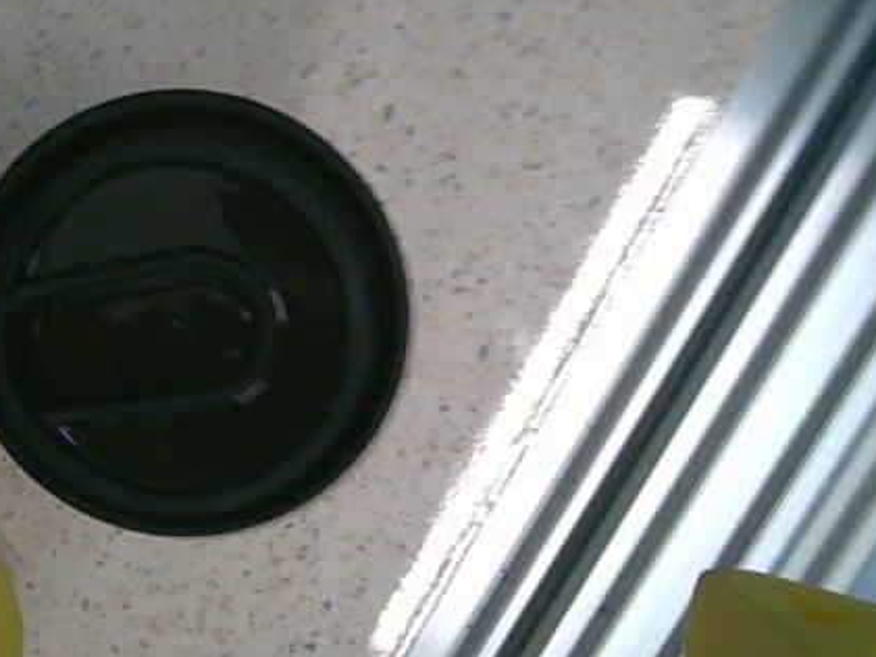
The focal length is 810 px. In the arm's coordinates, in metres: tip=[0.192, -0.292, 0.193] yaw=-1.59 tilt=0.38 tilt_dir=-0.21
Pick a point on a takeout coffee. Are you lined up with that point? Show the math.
Takeout coffee: at (184, 312)
Where the gripper would land: (327, 457)
Offset right in the picture: about -0.026 m
Offset up in the picture: about 0.029 m
Picture right, in the arm's axes = (cos(yaw), sin(yaw)) = (cos(-1.59), sin(-1.59)) = (-0.019, -1.000)
Picture up, in the arm's axes = (-sin(yaw), cos(yaw)) = (1.000, -0.019)
Move = offset right * picture right + offset up * picture up = -0.026 * (-0.019, -1.000) + 0.029 * (1.000, -0.019) = (0.029, 0.025) m
Target = tip + move = (0.192, -0.292) + (0.029, 0.025) = (0.221, -0.267) m
Distance to move = sqrt(0.029^2 + 0.025^2) = 0.038 m
Lined up (within 0.02 m)? 0.038 >= 0.02, so no
